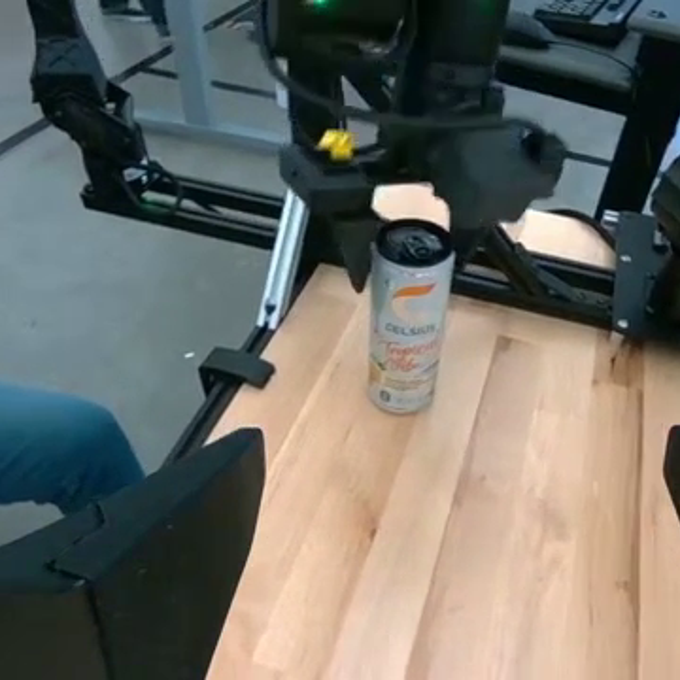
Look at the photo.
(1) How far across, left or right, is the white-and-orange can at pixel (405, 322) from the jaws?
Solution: 1.7 centimetres to the left
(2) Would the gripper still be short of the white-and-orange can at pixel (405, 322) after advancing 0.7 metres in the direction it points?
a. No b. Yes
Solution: a
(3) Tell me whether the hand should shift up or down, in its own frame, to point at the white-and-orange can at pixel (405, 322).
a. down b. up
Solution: a
